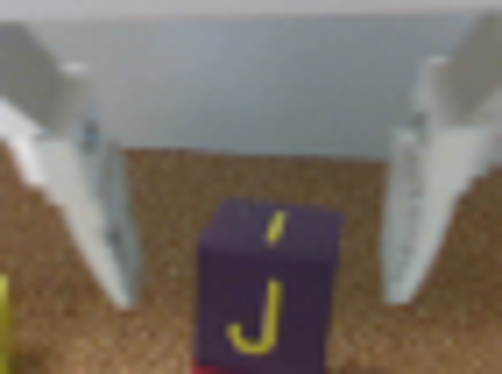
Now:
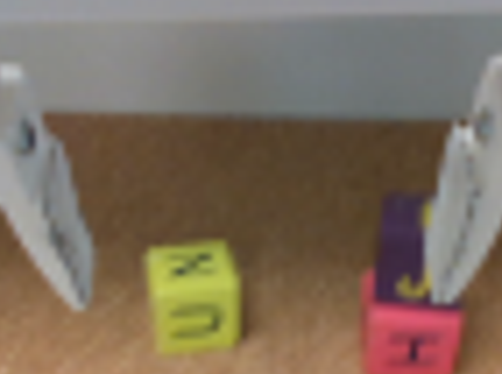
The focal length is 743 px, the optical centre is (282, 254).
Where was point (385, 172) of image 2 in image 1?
hidden
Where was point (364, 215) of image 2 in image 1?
hidden
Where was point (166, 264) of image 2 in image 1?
out of view
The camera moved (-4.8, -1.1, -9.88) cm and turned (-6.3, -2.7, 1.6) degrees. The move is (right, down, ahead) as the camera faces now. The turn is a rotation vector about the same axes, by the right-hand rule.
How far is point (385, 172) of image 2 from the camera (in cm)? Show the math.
In image 1: hidden, so can't triangulate
Estimated depth ≈ 45.7 cm
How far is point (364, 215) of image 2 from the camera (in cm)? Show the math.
In image 1: hidden, so can't triangulate
Estimated depth ≈ 41.4 cm
